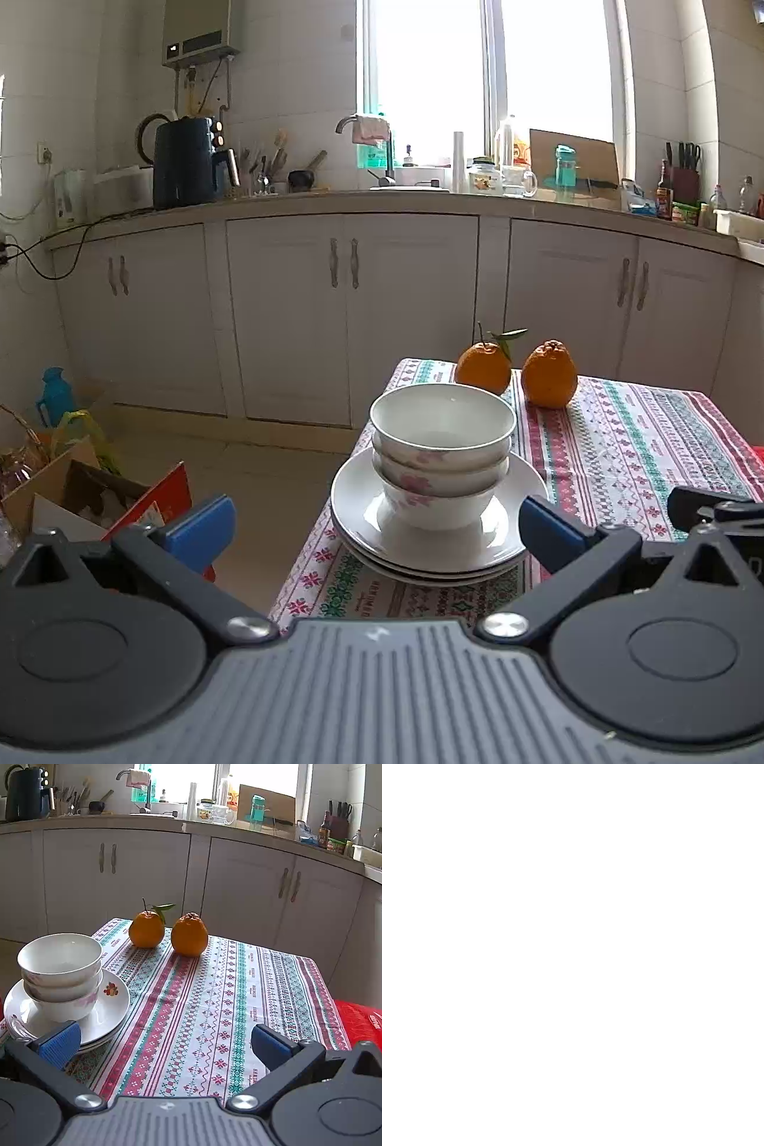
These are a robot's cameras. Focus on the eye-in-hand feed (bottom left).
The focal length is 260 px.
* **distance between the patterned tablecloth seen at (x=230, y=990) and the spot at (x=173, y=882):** 31 in.
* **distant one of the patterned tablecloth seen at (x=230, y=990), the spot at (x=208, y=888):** The spot at (x=208, y=888).
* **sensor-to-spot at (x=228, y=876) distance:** 44 in.
